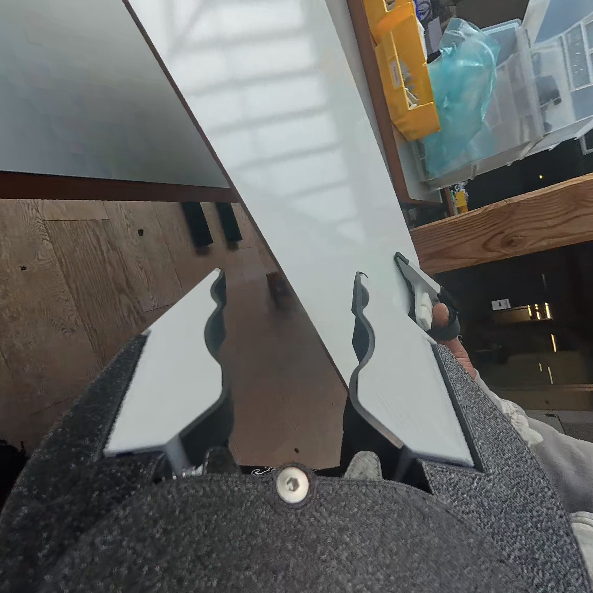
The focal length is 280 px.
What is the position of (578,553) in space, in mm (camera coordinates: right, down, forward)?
(48, 44, 48)

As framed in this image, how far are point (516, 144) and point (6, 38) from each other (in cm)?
120.2

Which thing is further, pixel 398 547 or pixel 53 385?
pixel 53 385

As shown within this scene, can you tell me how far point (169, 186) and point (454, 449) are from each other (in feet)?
0.72

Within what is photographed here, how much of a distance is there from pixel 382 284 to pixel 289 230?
0.12 metres

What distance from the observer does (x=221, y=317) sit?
10.8cm

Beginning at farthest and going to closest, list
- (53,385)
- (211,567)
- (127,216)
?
(127,216) → (53,385) → (211,567)

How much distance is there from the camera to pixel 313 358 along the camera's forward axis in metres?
1.65

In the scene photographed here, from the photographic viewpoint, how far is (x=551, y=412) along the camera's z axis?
167.25 inches

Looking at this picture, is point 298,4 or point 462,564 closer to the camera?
point 462,564

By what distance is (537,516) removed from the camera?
51 mm

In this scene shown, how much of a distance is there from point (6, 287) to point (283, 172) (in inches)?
32.13

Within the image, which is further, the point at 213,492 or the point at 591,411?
the point at 591,411

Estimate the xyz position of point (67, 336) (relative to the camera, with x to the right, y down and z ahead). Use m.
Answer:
(-0.592, 0.103, 0.712)

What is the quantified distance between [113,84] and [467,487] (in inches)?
10.06

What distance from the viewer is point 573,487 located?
30.7cm

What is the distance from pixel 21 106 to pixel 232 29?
11.0 cm

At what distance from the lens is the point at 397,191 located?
0.82 m

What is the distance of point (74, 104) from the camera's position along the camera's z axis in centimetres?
15.6

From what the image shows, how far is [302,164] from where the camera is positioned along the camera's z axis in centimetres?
18.0

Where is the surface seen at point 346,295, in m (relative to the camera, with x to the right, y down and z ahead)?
(0.034, -0.001, 0.191)

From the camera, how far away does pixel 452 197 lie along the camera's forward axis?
9.653ft

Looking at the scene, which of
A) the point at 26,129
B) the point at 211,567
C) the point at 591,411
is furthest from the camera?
the point at 591,411
